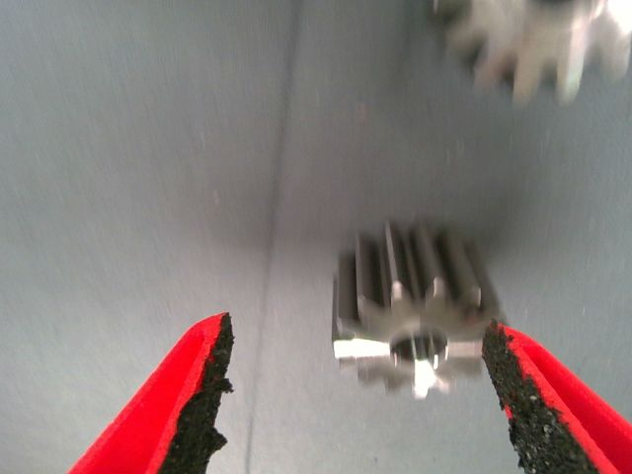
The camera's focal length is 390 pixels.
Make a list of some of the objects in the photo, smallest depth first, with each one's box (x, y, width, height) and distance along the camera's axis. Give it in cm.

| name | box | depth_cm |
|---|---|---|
| metal gear | [447, 0, 185, 104] | 8.8 |
| metal gear | [333, 223, 170, 175] | 10.4 |

